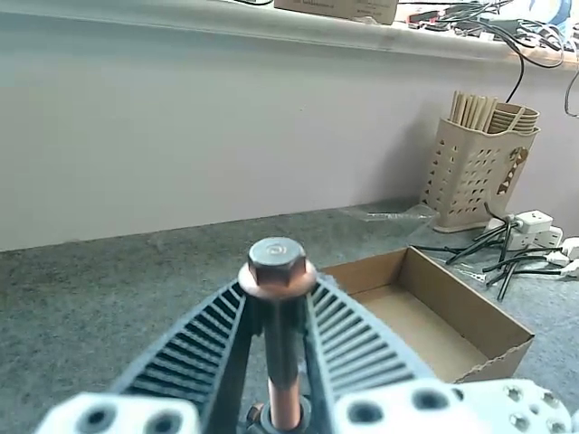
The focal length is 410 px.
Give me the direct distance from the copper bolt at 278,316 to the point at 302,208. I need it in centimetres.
50.3 centimetres

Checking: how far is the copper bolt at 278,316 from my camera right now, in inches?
4.7 inches

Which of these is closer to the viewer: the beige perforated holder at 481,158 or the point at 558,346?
The point at 558,346

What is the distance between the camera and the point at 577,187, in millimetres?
958 millimetres

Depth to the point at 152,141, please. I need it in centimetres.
47.0 centimetres

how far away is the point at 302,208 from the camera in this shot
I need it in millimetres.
621 millimetres

